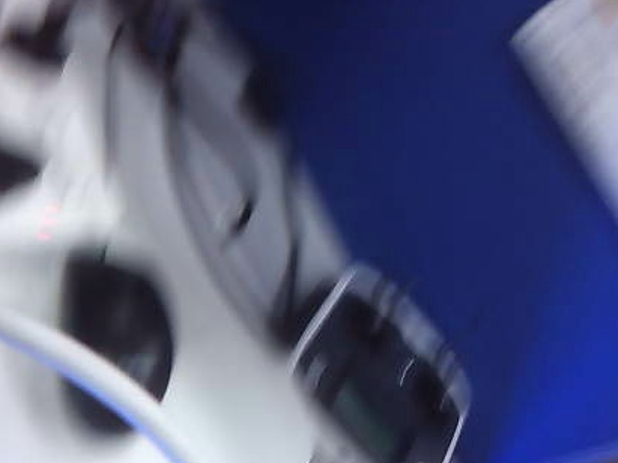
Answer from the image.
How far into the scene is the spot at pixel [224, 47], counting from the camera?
about 710 mm

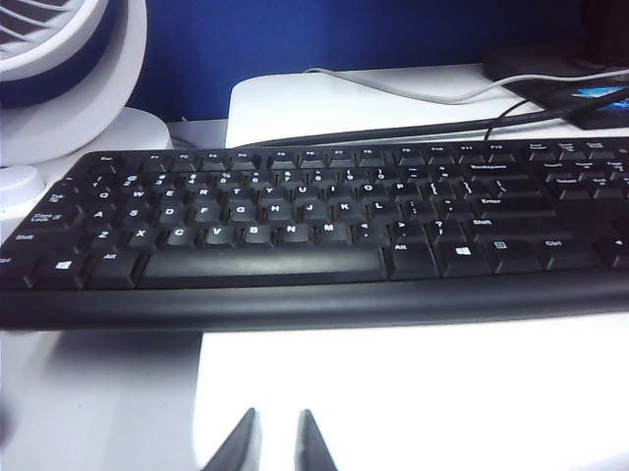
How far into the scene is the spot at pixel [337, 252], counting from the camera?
about 203 mm

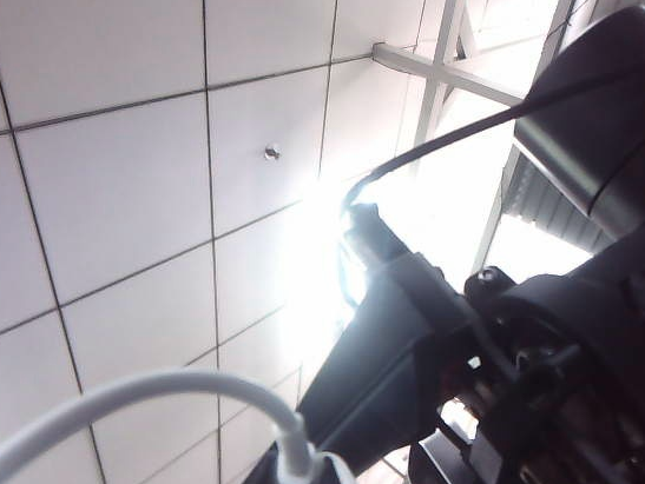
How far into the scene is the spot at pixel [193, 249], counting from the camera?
about 1580 mm

